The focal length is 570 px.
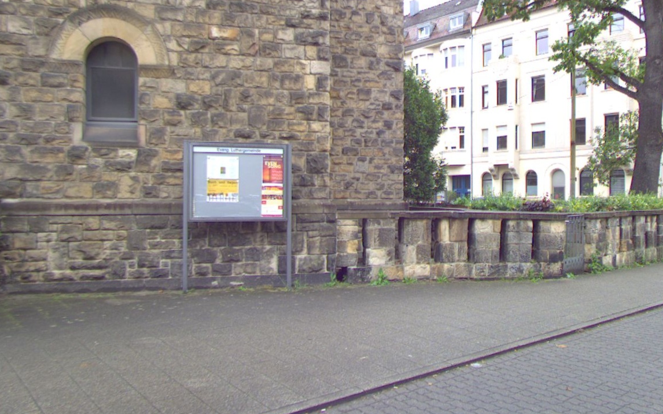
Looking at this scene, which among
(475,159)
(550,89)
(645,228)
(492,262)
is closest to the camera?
(492,262)

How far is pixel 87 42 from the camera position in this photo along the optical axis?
7.94 metres

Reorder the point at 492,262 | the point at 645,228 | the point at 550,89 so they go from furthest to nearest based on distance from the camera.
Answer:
the point at 550,89 → the point at 645,228 → the point at 492,262

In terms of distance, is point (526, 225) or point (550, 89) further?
point (550, 89)

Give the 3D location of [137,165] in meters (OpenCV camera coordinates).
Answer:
(-2.65, -0.56, 8.09)

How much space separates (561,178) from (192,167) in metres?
40.4

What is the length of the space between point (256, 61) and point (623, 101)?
3696 centimetres

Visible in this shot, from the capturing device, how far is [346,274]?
29.1 ft

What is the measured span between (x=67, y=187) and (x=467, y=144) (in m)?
45.2

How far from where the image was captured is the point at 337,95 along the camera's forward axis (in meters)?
11.9

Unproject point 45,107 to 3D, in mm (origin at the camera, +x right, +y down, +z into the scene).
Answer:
(-3760, -1264, 7833)

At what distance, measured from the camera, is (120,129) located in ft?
27.0

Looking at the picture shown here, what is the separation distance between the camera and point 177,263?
26.6ft

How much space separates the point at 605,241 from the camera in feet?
34.4

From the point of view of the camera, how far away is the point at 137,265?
26.3 ft

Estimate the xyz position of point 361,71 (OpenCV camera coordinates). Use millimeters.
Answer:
(641, -2754, 12057)

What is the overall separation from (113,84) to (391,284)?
5.52 meters

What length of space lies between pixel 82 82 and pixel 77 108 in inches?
13.8

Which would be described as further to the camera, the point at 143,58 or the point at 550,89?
the point at 550,89

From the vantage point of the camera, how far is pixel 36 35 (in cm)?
779

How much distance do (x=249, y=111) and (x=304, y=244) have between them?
2.04 m

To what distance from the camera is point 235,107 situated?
27.4 feet
